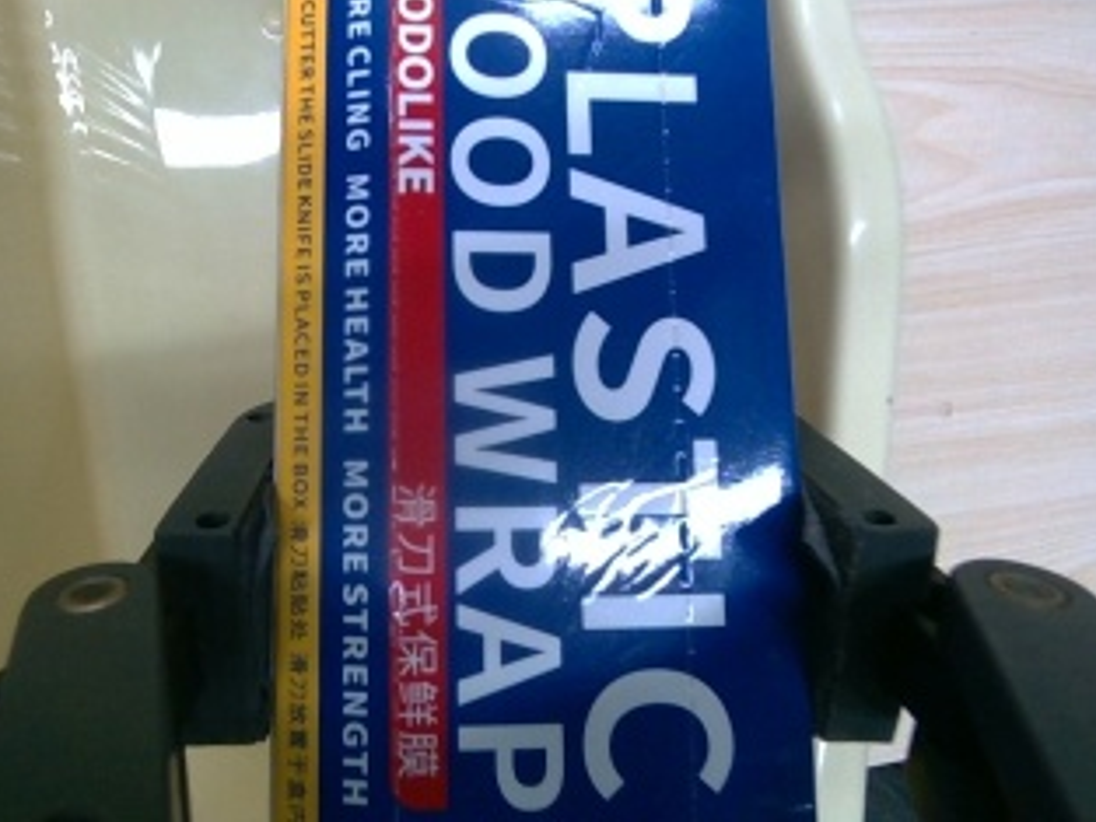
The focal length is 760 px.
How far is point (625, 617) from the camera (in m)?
0.079
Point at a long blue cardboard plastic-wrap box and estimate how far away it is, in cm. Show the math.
Position in the image: (537, 662)
Edge pixels: (281, 402), (789, 402)
Size in pixels = 789 - 281 = 508 px
Real size ≈ 5.4 cm
Depth = focal length × real size / size in pixels = 760 × 5.4 / 508 = 8.1 cm
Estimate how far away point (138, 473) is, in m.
0.235
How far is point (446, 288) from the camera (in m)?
0.080
